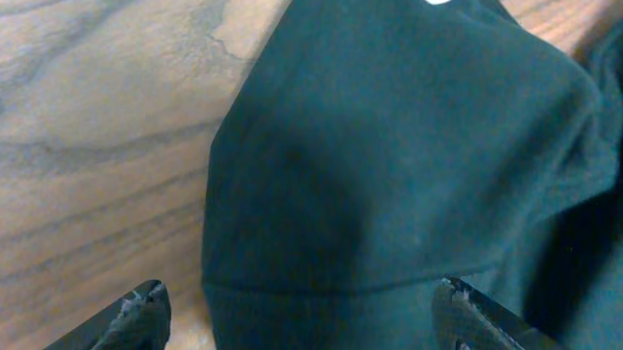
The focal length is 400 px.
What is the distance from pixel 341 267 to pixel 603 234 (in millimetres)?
114

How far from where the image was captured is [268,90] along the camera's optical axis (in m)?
0.15

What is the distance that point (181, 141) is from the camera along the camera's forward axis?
147mm

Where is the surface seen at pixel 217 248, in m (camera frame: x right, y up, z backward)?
(-0.034, -0.026, -0.141)

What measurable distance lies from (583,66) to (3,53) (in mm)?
250

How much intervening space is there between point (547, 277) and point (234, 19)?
165 mm

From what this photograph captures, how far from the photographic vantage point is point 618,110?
183mm

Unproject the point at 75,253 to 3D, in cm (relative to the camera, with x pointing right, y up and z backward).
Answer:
(-8.1, -2.7, -13.4)

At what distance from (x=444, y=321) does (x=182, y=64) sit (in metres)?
0.13

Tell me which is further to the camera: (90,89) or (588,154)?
(588,154)

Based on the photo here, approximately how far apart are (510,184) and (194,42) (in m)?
0.14

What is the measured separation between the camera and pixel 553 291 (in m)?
0.16

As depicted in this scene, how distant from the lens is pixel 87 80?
0.15 meters

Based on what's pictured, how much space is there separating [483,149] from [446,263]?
0.155 feet

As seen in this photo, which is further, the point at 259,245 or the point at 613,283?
the point at 613,283

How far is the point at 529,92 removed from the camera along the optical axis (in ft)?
0.53

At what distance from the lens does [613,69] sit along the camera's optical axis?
0.618 feet

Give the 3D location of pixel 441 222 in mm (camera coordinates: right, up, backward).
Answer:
(49, -18, -150)

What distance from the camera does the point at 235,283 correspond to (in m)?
0.14

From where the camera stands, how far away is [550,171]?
15.9 cm
